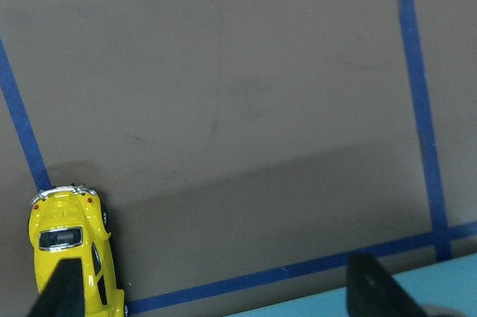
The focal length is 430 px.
1. How far should the end effector advance along its axis to be level with the yellow beetle car at (x=69, y=215)?
A. 255 millimetres
B. 96 millimetres
C. 157 millimetres
B
2. how far left or right do the fingers have to go to be in line with the yellow beetle car at (x=69, y=215)
A. right 78 millimetres
B. left 78 millimetres
B
